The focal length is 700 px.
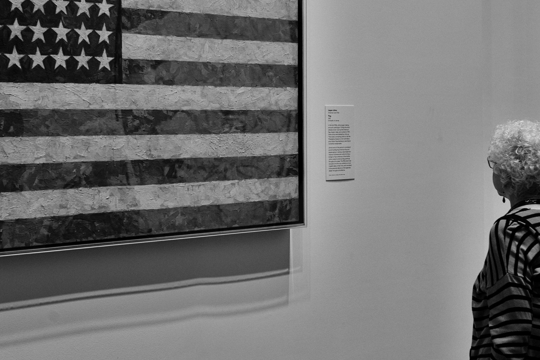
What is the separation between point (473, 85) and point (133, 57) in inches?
63.9

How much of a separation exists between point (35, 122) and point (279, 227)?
940 millimetres

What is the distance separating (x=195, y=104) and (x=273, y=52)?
36 cm

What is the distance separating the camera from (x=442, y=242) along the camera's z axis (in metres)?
3.09

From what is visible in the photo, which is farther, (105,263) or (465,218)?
(465,218)

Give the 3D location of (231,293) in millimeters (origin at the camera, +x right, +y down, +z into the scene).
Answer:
(-141, 408, 2554)

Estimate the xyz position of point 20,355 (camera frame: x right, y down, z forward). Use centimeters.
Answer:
(-78, 54, 219)

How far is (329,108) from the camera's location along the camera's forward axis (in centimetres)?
273

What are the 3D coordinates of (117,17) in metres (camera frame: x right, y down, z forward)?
(-0.49, -0.52, 2.23)

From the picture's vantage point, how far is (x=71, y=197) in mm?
2161

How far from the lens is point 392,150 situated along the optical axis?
2.92 meters

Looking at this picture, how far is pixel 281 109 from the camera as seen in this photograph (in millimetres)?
2548

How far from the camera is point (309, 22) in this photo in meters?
2.68

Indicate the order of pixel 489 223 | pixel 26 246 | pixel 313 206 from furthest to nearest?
pixel 489 223 → pixel 313 206 → pixel 26 246

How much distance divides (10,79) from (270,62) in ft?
2.99

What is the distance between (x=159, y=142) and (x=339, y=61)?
856 millimetres

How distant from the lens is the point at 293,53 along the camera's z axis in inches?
101

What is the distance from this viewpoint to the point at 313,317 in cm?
274

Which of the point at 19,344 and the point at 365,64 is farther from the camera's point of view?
the point at 365,64

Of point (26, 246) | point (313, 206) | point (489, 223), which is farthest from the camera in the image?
point (489, 223)

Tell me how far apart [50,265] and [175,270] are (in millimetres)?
431

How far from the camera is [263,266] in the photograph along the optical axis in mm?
2618

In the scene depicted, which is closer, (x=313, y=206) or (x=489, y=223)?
(x=313, y=206)
